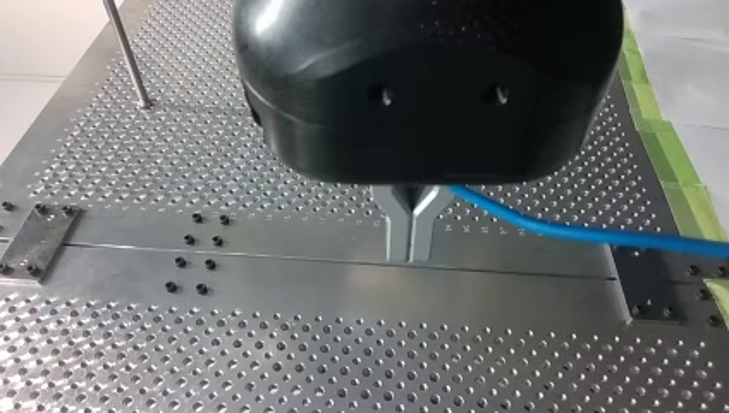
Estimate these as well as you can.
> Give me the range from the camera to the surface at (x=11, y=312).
498 millimetres.
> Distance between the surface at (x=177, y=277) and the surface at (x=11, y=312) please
About 155 millimetres.
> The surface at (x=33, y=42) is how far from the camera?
About 1732 millimetres.
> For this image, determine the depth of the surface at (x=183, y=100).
The camera is 713 millimetres from the surface at (x=183, y=100).
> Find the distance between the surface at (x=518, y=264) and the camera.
That's 545 millimetres.
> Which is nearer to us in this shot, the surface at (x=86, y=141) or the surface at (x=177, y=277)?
Pretty sure it's the surface at (x=177, y=277).
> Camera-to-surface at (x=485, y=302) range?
About 514 millimetres.
